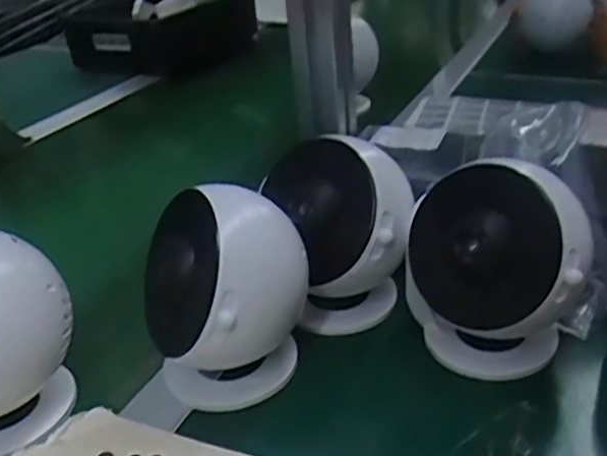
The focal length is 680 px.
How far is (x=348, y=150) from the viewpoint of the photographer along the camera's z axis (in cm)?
44.6

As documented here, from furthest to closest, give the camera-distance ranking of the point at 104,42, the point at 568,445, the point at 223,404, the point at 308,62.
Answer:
the point at 104,42 → the point at 308,62 → the point at 223,404 → the point at 568,445

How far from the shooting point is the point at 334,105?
56.9cm

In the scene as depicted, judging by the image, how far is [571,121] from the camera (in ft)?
1.756

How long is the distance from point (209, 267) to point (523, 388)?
20.1 cm

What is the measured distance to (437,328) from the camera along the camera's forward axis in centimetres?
44.9

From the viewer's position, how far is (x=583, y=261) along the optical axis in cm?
37.0

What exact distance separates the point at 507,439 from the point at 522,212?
0.415 ft

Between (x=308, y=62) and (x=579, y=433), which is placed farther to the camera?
(x=308, y=62)

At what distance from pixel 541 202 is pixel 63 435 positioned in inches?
11.90

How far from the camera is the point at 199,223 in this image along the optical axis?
1.277 ft

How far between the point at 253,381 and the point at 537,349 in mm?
183

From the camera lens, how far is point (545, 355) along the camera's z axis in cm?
42.8

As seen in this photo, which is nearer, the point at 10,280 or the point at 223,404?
the point at 10,280

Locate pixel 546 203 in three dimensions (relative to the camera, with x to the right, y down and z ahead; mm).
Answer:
(136, -14, 376)

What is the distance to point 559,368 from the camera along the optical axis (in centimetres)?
41.8

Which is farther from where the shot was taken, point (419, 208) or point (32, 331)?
point (419, 208)

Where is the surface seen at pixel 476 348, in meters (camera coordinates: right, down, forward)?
(0.111, 0.078, 0.434)

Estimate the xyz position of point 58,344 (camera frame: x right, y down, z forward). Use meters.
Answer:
(-0.141, 0.067, 0.402)

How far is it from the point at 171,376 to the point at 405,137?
0.987 ft

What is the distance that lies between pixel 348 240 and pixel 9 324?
0.195 m

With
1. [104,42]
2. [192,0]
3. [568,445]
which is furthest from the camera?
[192,0]

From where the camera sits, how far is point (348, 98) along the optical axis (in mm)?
579
